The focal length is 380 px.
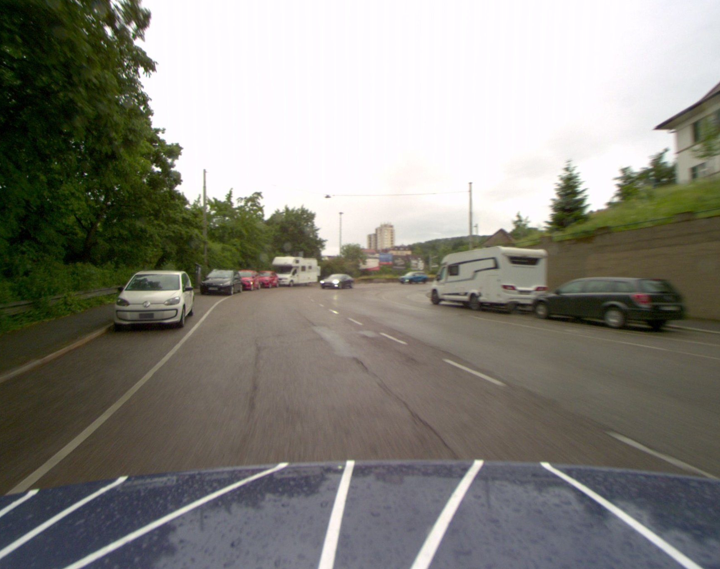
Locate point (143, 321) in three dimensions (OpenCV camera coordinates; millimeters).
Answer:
(-5301, 876, 9164)

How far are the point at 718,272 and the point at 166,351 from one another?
16681 mm

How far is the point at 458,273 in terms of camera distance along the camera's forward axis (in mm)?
18398

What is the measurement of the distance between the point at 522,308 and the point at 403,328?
6.89 metres

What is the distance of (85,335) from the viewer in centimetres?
895

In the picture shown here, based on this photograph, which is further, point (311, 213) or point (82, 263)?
point (311, 213)

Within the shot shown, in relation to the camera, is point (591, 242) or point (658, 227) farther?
point (591, 242)

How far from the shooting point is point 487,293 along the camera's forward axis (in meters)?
16.0

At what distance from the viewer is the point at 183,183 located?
66.2 feet

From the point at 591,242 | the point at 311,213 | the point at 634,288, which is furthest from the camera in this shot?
the point at 311,213

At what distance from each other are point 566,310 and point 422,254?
60.8 m

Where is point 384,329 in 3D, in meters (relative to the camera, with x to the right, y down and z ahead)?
(0.64, 1.22, 10.44)

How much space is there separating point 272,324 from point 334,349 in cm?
402

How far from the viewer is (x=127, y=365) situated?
681cm

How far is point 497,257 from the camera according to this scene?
15340 mm

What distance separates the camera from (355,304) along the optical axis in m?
19.1

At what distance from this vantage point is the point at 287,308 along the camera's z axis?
16.3 metres

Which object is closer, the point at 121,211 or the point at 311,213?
the point at 121,211

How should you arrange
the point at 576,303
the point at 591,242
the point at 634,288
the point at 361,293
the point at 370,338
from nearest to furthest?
the point at 370,338 → the point at 634,288 → the point at 576,303 → the point at 591,242 → the point at 361,293

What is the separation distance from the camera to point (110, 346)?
8396mm

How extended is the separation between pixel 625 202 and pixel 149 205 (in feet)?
87.8

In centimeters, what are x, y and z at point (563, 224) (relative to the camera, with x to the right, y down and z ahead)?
(1300, -388, 2447)

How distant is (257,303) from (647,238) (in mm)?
16645
